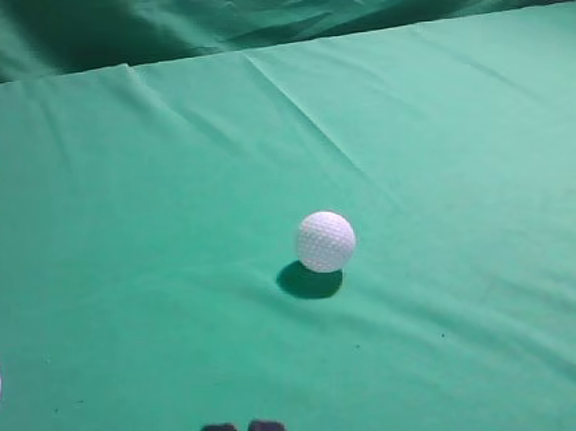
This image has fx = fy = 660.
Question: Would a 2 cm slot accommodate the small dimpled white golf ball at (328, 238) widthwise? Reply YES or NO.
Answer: NO.

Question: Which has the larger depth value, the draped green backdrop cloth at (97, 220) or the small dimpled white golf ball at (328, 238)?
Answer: The draped green backdrop cloth.

